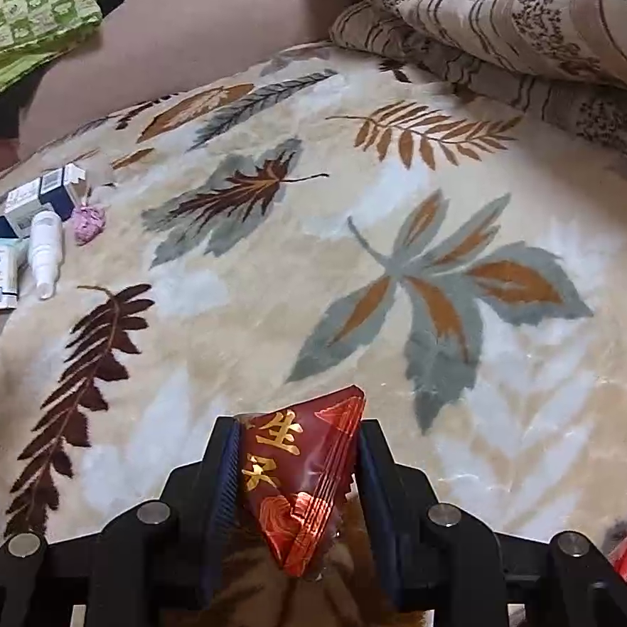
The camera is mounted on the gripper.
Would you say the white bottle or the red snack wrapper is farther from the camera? The white bottle
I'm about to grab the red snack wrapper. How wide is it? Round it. 0.03 m
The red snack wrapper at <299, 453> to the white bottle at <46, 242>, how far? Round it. 0.29 m
